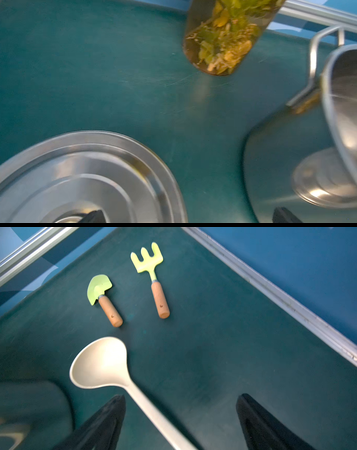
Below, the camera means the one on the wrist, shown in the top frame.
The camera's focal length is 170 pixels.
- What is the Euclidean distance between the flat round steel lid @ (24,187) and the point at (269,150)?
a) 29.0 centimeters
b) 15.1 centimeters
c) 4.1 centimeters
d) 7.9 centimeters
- a) 29.0 centimeters
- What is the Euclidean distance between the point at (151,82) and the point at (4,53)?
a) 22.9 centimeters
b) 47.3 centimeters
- a) 22.9 centimeters
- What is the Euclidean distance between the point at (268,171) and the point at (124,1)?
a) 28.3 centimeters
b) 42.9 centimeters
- b) 42.9 centimeters
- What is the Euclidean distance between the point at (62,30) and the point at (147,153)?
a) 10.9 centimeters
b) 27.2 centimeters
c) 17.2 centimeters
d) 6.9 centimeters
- b) 27.2 centimeters
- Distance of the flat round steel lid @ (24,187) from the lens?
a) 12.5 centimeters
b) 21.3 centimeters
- b) 21.3 centimeters
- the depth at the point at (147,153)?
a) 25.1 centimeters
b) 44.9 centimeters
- a) 25.1 centimeters
